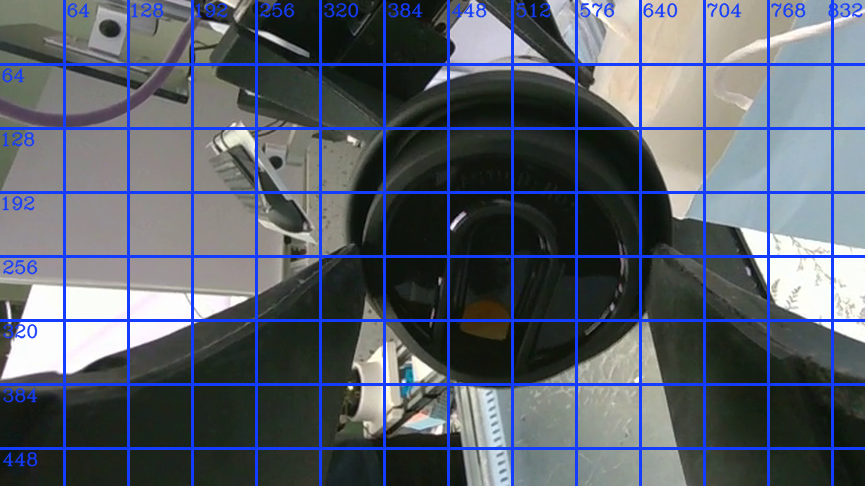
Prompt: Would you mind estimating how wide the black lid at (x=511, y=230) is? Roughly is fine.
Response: 77 mm.

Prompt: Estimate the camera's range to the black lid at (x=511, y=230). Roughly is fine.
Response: 138 mm.

